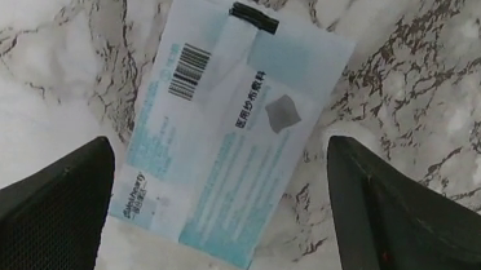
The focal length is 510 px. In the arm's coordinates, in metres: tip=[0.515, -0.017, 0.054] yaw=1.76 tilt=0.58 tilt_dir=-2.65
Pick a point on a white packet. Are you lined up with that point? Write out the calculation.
White packet: pixel (245, 76)
Going straight down, the gripper lands at: (239, 113)
Gap right in the picture ≈ 0.002 m
Gap up in the picture ≈ 0.014 m
Picture right, in the arm's axes = (cos(yaw), sin(yaw)) = (cos(1.76), sin(1.76)) = (-0.188, 0.982)
Picture up, in the arm's axes = (-sin(yaw), cos(yaw)) = (-0.982, -0.188)
Move = gap right · picture right + gap up · picture up = 0.002 · (-0.188, 0.982) + 0.014 · (-0.982, -0.188) = (-0.014, -0.001) m
Target = tip + move = (0.515, -0.017) + (-0.014, -0.001) = (0.501, -0.018) m
Distance to move = √((-0.014)² + (-0.001)²) = 0.014 m
Lined up (within 0.02 m)? 0.014 < 0.02, so yes
